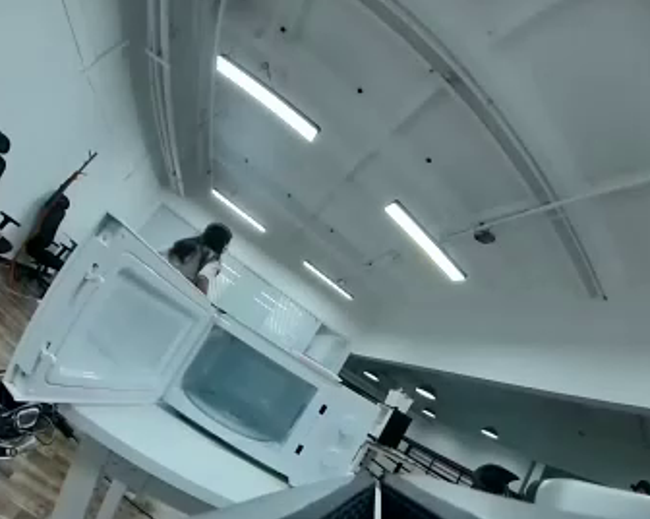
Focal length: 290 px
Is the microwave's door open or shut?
The microwave's door is open.
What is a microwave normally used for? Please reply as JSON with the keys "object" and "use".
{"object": "microwave", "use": "heating or cooking food"}
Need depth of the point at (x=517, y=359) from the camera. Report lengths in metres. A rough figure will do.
2.9 m
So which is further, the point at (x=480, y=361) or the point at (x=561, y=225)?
the point at (x=480, y=361)
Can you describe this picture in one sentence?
A tilted indoor view shows a white microwave with its door swung open on a white table, with a dark-haired person behind it and bright strip lights on the ceiling.
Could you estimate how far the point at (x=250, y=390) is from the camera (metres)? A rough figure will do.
0.8 m
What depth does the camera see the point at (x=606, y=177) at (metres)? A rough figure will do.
1.8 m
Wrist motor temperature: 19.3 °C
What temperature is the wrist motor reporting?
The wrist motor is reporting 19.3 °C.
